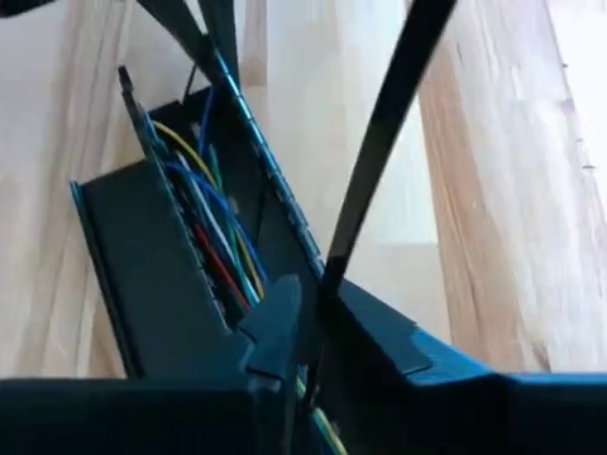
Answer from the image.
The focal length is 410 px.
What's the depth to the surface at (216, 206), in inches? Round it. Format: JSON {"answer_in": 9}
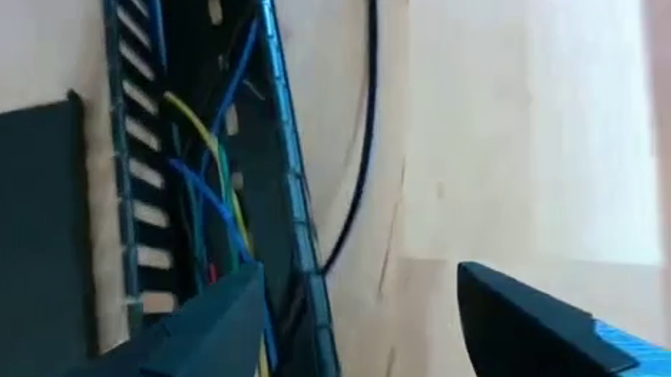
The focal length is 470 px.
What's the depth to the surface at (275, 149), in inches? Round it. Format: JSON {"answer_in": 7}
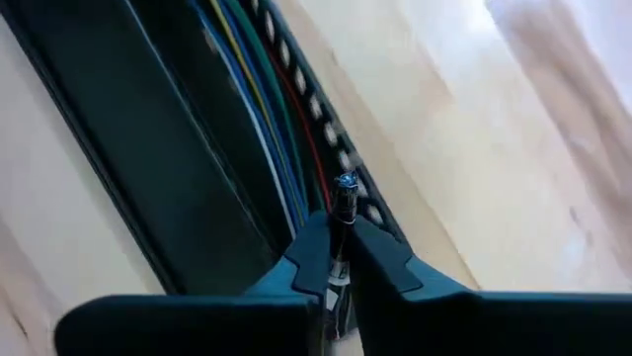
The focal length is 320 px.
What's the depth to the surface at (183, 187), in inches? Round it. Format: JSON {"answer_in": 6}
